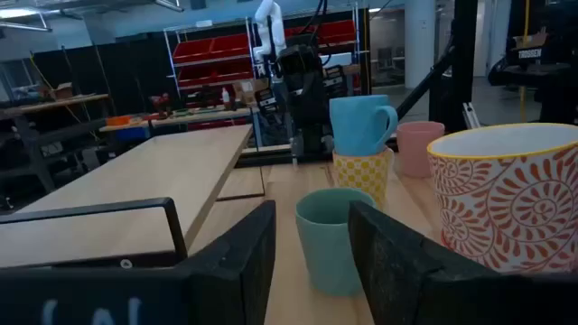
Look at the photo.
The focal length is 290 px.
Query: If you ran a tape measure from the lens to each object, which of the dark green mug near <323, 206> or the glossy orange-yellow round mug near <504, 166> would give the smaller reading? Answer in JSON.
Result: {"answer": "the glossy orange-yellow round mug"}
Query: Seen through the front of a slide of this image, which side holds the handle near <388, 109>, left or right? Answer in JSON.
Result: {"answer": "right"}
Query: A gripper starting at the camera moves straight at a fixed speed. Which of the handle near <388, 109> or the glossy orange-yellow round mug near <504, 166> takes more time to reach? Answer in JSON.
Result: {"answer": "the handle"}
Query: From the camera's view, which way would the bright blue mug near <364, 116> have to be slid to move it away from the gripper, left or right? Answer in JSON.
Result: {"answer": "right"}
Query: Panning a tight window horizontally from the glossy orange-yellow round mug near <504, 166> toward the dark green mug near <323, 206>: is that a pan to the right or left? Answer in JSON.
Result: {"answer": "left"}
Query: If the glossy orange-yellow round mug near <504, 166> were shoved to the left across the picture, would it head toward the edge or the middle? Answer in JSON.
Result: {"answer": "the middle"}
